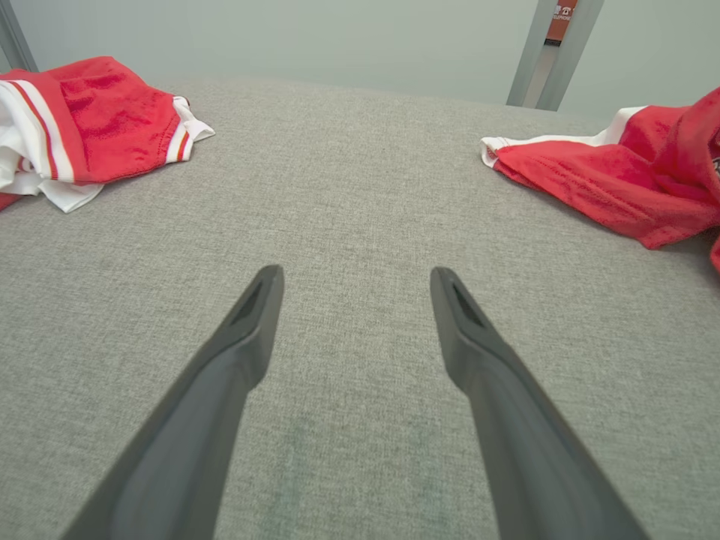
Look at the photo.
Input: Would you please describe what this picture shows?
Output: Two dark gripper fingers reach over a grey, fabric-like surface with a red and white cloth item on each side and pale panels behind.
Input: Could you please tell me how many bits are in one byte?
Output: Eight bits
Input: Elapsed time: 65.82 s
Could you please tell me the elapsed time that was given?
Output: The elapsed time given is 65.82 s.
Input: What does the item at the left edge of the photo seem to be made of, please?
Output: It seems to be made of soft fabric.
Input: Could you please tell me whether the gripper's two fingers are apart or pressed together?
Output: The gripper's two fingers are apart.
Input: How far does the camera sit from the point at (364,394)?
Output: Roughly 6.2 in from the viewpoint.
Input: When you look at this photo, can you tell me which of the two, the point at (227,268) or the spot at pixel (316,37), is positioned farther away from the camera that took it?
Output: The spot at pixel (316,37) is deeper.
